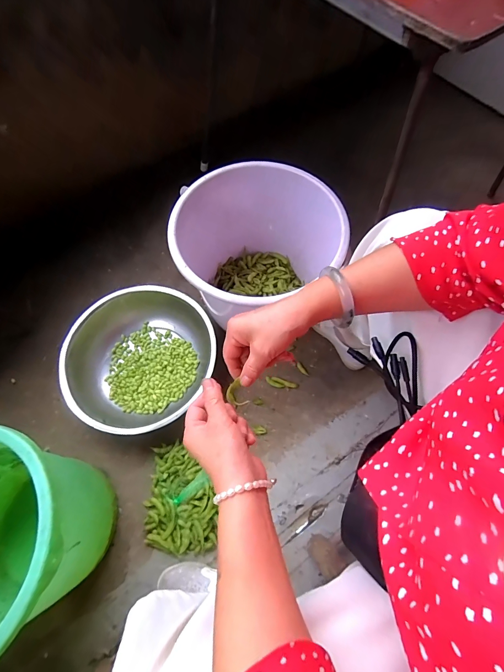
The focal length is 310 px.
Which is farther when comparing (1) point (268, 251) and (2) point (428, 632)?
(1) point (268, 251)

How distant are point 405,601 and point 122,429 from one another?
61.4 centimetres

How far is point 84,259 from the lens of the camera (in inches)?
37.92

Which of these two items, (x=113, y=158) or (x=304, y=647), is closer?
(x=304, y=647)

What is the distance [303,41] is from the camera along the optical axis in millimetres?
959

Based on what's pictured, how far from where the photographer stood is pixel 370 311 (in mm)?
354

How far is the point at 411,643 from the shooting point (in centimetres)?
18.5

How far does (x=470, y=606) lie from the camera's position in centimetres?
15.5

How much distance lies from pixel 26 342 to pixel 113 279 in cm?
29.5

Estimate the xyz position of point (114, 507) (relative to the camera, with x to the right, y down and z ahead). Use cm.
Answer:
(-29.9, 37.5, 67.7)

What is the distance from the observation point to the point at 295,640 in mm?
219

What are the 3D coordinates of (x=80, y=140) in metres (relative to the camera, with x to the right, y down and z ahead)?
(-0.503, -0.573, 0.912)

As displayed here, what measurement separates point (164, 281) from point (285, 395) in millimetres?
507

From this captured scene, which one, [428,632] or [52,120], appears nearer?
[428,632]

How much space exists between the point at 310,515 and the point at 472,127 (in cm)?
141.7

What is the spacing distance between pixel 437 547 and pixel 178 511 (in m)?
0.61

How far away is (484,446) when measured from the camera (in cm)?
19.2

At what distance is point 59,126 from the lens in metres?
0.86

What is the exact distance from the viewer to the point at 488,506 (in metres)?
0.17

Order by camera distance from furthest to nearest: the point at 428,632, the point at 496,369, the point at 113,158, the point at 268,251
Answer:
the point at 113,158, the point at 268,251, the point at 496,369, the point at 428,632

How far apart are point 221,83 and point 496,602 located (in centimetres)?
136.5

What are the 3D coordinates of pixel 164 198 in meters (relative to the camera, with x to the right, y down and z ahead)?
(-0.316, -0.493, 1.116)

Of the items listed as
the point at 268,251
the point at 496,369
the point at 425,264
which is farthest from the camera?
the point at 268,251
